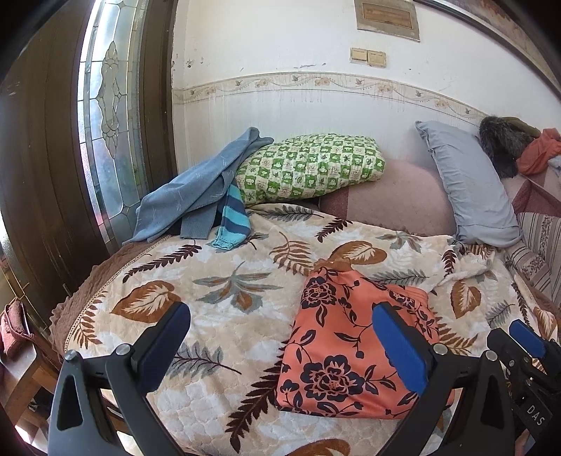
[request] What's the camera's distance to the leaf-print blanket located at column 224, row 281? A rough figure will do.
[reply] 0.43 metres
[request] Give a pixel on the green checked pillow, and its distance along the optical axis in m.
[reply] column 308, row 168, 0.65 metres
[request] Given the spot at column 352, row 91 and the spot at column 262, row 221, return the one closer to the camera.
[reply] the spot at column 262, row 221
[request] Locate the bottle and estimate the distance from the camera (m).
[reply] This photo doesn't show any bottle.
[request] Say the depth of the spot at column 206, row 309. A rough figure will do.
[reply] 0.36 metres
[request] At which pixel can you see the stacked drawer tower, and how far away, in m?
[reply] This image doesn't seem to have a stacked drawer tower in it.
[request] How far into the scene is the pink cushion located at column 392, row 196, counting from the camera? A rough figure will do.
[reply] 0.68 metres
